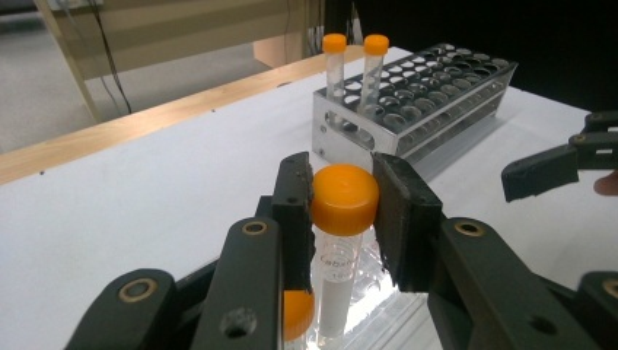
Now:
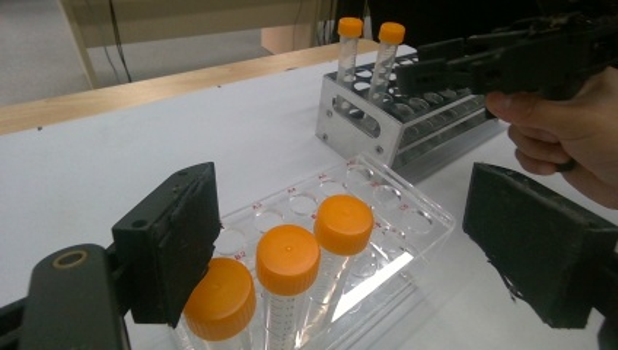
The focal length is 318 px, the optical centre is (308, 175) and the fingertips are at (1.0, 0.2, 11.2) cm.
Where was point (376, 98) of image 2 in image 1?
[368, 109]
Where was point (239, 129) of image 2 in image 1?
[236, 152]
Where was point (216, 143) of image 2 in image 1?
[214, 170]
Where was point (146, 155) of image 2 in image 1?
[147, 189]
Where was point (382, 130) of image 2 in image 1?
[376, 142]
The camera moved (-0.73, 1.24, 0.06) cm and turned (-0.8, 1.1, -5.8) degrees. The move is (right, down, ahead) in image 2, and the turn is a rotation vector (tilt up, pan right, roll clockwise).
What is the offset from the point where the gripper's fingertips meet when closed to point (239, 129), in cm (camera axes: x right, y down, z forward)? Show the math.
Match in image 1: (236, 152)
Lens distortion: small
With the camera's turn undone = (236, 152) rotated by (0.8, -1.1, 5.8) degrees = (232, 140)
Disparity in y = 140 − 129 = 11 px
Pixels from centre = 140 − 175 = -35 px
Depth = (focal length × move down − pixels from centre × move ahead) ÷ disparity = (318 × 1.24 − (-35) × 0.06) ÷ 11 = (394.32 − (-2.1)) ÷ 11 = 396.42 ÷ 11 = 36.0 cm
Right of the camera = (x − centre x) × depth ÷ focal length = (239 − 308) × 36.0 ÷ 318 = -7.8 cm
Down from the camera = (y − centre y) × depth ÷ focal length = (129 − 175) × 36.0 ÷ 318 = -5.2 cm
Offset = (right, down, depth) − fingertips = (-7.8, -5.2, 36.0) − (1.0, 0.2, 11.2) = (-8.8, -5.4, 24.8) cm
Between the fingers? no
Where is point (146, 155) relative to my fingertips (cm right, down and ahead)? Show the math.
Match in image 1: (147, 189)
Lens distortion: small
With the camera's turn undone = (147, 189) rotated by (0.8, -1.1, 5.8) degrees = (139, 168)
Disparity in y = 168 − 155 = 13 px
Pixels from centre = 168 − 175 = -7 px
Depth = (focal length × move down − pixels from centre × move ahead) ÷ disparity = (318 × 1.24 − (-7) × 0.06) ÷ 13 = (394.32 − (-0.42)) ÷ 13 = 394.74 ÷ 13 = 30.4 cm
Right of the camera ≈ -15.7 cm
Down from the camera ≈ -1.9 cm
Offset = (right, down, depth) − fingertips = (-15.7, -1.9, 30.4) − (1.0, 0.2, 11.2) = (-16.7, -2.1, 19.2) cm
Between the fingers? no
